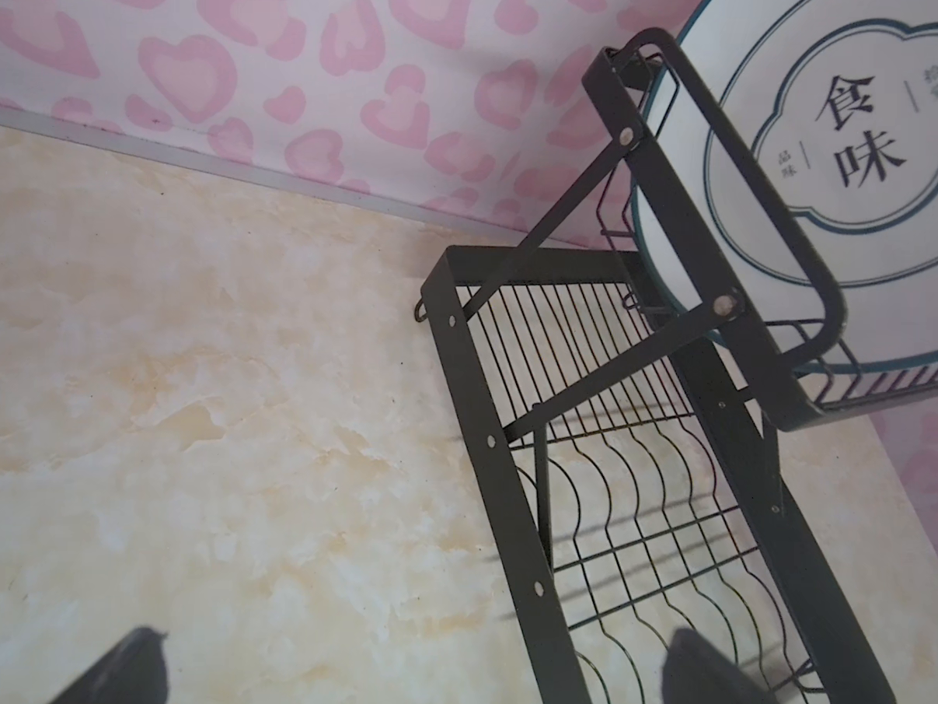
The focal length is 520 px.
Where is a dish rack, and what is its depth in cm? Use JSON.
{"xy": [653, 537], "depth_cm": 45.0}
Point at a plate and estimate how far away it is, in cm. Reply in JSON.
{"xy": [928, 47], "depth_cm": 24.4}
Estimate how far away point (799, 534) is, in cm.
44.8
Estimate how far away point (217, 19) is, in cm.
39.3
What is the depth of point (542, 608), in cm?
33.8
